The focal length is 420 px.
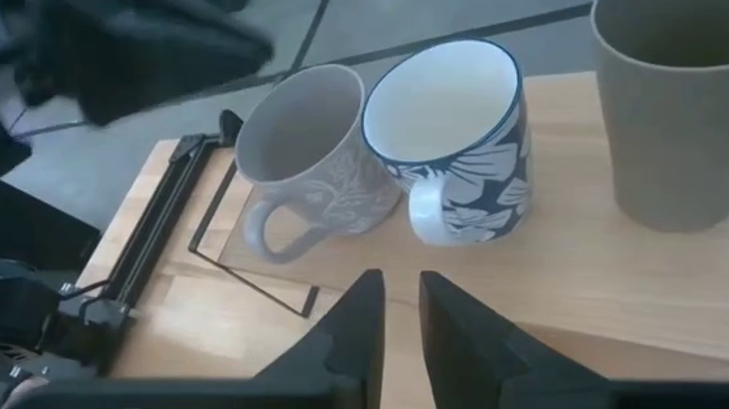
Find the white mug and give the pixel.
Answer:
(454, 136)

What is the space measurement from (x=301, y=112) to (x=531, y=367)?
298 mm

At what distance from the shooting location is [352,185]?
0.919 feet

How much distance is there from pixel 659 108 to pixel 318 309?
40.4 centimetres

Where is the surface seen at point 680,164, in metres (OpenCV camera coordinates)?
(0.135, -0.017, 0.178)

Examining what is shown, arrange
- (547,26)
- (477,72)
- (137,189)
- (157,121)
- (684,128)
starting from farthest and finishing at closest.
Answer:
(157,121) > (547,26) > (137,189) > (477,72) > (684,128)

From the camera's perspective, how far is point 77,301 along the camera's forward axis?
1.992ft

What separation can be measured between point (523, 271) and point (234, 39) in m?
0.203

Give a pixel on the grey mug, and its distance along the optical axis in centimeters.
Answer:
(300, 150), 33.7 centimeters

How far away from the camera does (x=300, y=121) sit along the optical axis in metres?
0.334

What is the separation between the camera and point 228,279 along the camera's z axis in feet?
1.911

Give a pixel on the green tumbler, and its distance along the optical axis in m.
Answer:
(689, 98), 0.144 m

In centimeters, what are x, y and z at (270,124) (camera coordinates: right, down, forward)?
(-7.0, -6.0, 31.9)

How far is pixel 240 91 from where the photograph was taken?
266.1cm

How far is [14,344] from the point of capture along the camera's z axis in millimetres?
520

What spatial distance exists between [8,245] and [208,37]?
2559 mm

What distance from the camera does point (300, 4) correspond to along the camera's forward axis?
9.646 feet

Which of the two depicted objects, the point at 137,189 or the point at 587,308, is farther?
the point at 137,189

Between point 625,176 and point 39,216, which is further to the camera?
point 39,216

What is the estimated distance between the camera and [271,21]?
119.57 inches
